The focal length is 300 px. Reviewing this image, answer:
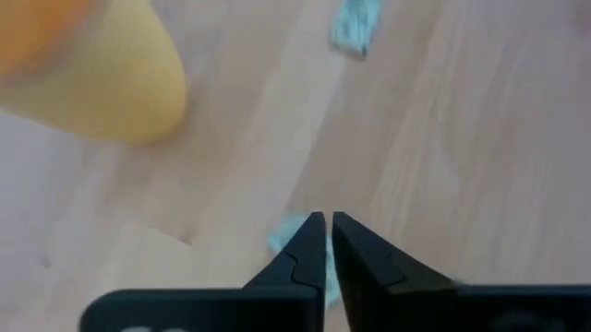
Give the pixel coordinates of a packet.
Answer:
(288, 234)

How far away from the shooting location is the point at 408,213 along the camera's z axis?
0.18 meters

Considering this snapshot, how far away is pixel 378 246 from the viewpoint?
0.251 feet

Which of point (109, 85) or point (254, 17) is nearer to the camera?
point (109, 85)

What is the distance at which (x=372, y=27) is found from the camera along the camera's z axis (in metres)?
0.21

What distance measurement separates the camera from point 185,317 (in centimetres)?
3.6

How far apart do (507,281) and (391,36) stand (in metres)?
0.17

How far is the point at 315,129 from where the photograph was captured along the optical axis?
194 mm

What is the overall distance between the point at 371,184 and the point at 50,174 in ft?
0.72

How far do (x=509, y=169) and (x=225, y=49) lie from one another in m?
0.20

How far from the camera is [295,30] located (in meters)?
0.21

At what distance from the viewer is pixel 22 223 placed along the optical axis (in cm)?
20.1

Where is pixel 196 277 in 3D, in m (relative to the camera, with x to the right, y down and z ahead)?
(-0.062, 0.065, 0.181)

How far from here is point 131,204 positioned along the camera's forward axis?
196 millimetres

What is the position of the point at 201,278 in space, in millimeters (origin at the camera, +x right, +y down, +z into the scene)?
(-58, 66, 180)

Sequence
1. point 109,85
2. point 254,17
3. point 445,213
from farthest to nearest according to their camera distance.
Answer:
1. point 254,17
2. point 445,213
3. point 109,85

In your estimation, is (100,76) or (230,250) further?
(230,250)

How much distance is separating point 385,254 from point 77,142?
0.754 ft
